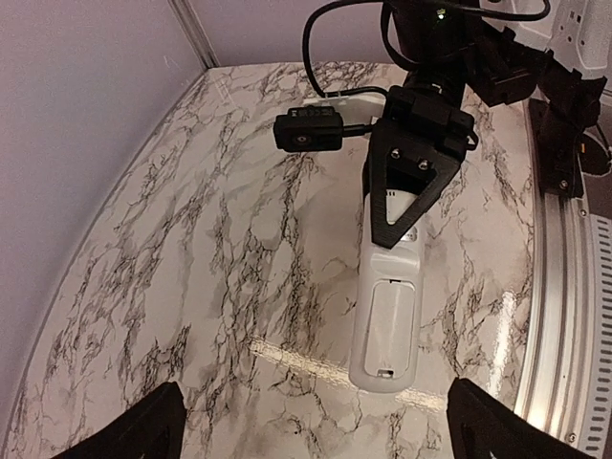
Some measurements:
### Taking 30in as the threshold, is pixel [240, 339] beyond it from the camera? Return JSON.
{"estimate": false}

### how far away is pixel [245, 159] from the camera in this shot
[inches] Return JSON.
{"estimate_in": 19.7}

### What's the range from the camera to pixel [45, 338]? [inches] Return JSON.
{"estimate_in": 16.6}

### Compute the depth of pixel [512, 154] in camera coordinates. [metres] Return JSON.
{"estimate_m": 0.393}

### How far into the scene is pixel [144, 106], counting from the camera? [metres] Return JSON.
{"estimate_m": 0.614}

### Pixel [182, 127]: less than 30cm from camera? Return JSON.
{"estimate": false}

